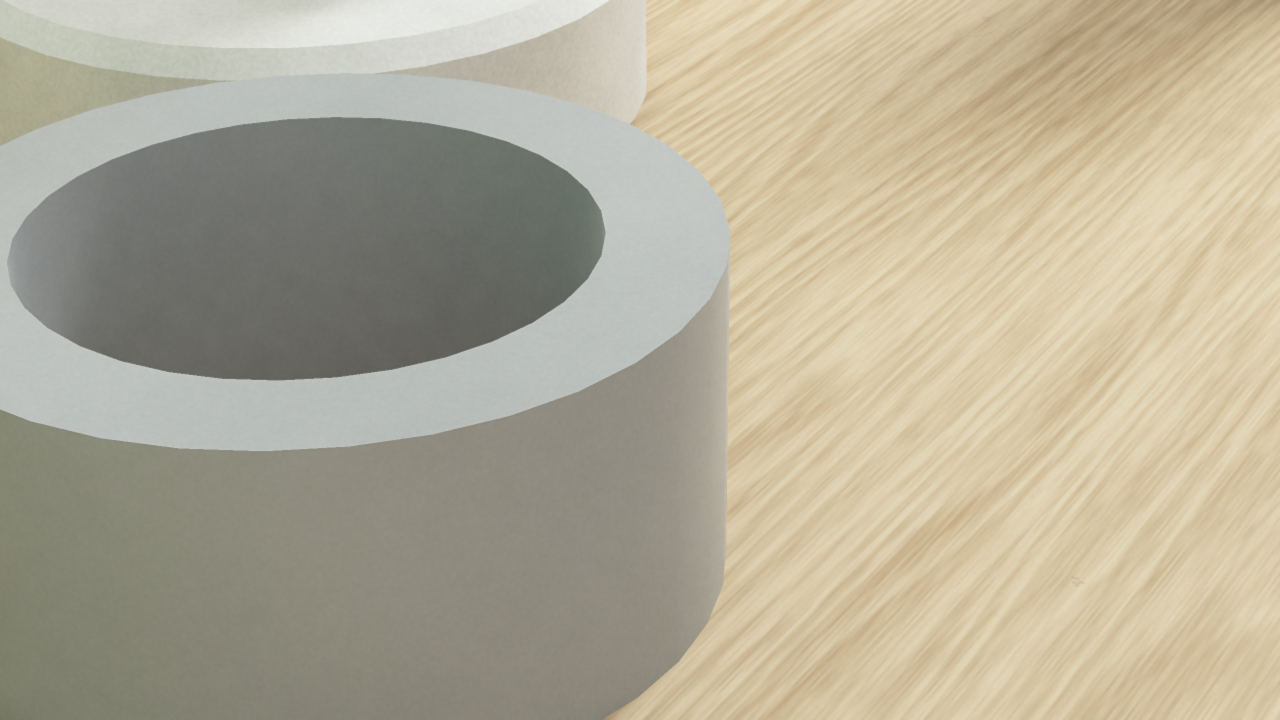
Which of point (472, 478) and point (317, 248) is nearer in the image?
point (472, 478)

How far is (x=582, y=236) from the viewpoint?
0.360 meters

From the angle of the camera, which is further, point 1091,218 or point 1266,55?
point 1266,55

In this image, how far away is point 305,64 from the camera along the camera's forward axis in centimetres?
43.2

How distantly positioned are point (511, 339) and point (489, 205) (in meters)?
0.061

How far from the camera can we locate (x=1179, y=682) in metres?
0.338

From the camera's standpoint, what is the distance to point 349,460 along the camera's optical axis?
297 mm

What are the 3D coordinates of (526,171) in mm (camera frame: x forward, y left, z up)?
(367, 16, 26)

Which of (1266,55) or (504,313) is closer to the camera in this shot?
(504,313)

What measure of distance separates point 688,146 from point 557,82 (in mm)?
37

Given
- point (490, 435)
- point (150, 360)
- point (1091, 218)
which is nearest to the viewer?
point (490, 435)

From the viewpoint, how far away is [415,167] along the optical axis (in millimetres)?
378

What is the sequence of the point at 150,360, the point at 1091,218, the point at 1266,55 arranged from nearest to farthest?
the point at 150,360 → the point at 1091,218 → the point at 1266,55

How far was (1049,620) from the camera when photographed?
350 mm

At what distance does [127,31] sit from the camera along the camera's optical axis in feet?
1.442

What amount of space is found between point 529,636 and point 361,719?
0.072 ft

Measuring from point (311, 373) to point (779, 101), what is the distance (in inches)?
5.48

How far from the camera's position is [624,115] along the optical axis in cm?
47.9

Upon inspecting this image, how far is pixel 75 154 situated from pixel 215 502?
3.34 inches

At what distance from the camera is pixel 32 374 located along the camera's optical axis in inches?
12.23

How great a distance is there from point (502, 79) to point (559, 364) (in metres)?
0.142

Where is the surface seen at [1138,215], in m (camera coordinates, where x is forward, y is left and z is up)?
(0.457, -0.085, 0.025)

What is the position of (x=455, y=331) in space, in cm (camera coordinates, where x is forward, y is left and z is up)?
(38.8, 2.7, 0.4)
